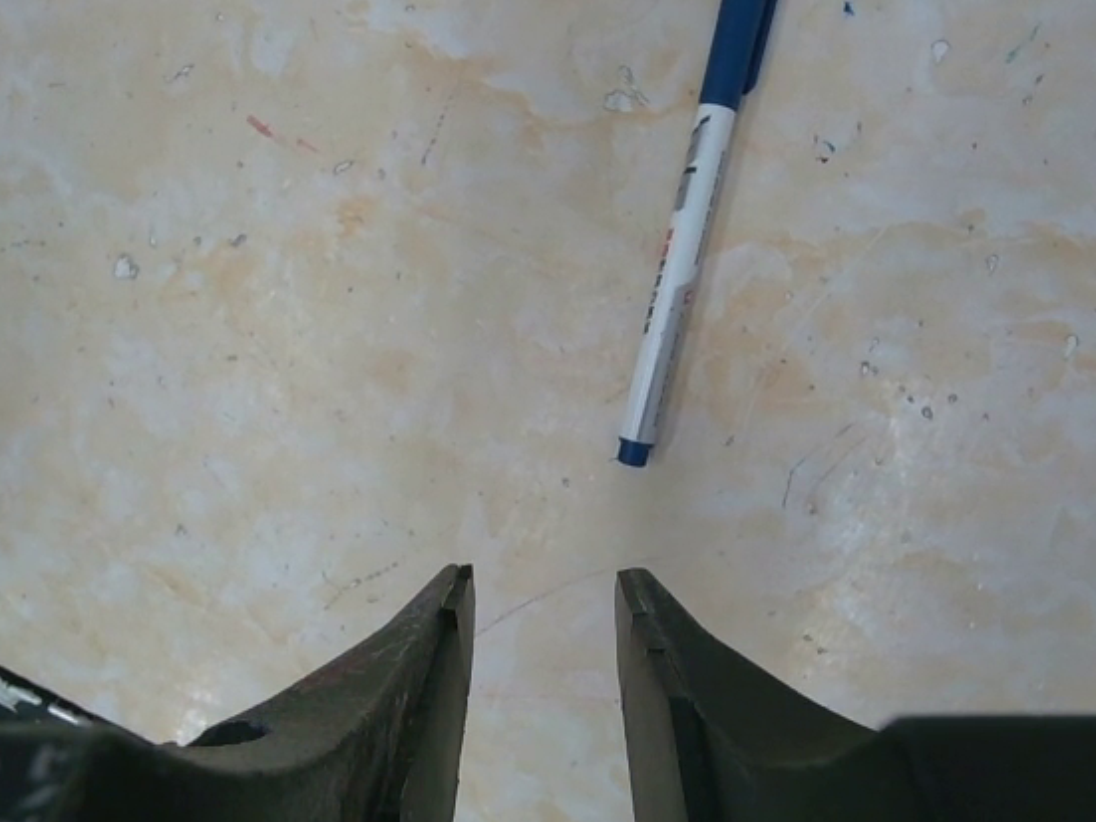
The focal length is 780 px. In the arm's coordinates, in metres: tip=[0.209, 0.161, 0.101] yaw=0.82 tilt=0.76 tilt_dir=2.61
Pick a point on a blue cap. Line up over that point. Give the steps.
Blue cap: at (635, 452)
Going straight down, the gripper lands at: (612, 491)
Offset right in the image ≈ 0.008 m
Offset up in the image ≈ 0.013 m
Image right, in the arm's axes = (cos(yaw), sin(yaw)) = (cos(0.82), sin(0.82)) = (0.682, 0.731)
Image up, in the arm's axes = (-sin(yaw), cos(yaw)) = (-0.731, 0.682)
Move = offset right * image right + offset up * image up = 0.008 * (0.682, 0.731) + 0.013 * (-0.731, 0.682) = (-0.004, 0.015) m
New position = tip + move = (0.209, 0.161) + (-0.004, 0.015) = (0.205, 0.176) m
Distance to move = sqrt((-0.004)^2 + 0.015^2) = 0.016 m
Lined up already (within 0.02 m)? 0.016 < 0.02, so yes
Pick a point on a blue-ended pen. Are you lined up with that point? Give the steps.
Blue-ended pen: at (746, 14)
Going straight down, the gripper lands at: (612, 491)
Offset right in the image ≈ 0.036 m
Offset up in the image ≈ 0.128 m
Image right, in the arm's axes = (cos(yaw), sin(yaw)) = (cos(0.82), sin(0.82)) = (0.682, 0.731)
Image up, in the arm's axes = (-sin(yaw), cos(yaw)) = (-0.731, 0.682)
Move = offset right * image right + offset up * image up = 0.036 * (0.682, 0.731) + 0.128 * (-0.731, 0.682) = (-0.069, 0.114) m
New position = tip + move = (0.209, 0.161) + (-0.069, 0.114) = (0.140, 0.275) m
Distance to move = sqrt((-0.069)^2 + 0.114^2) = 0.133 m
Lined up (within 0.02 m)? 0.133 >= 0.02, so no
